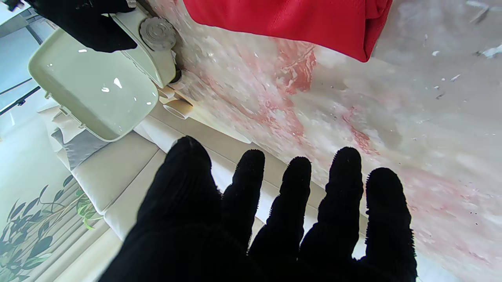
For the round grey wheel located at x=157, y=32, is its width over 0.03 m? Yep.
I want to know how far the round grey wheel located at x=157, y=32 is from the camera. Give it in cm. Looks like 37.1 cm.
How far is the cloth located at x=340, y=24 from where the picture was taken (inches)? About 5.4 in from the camera.
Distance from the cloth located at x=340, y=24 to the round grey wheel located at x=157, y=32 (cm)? It's about 34.5 cm.
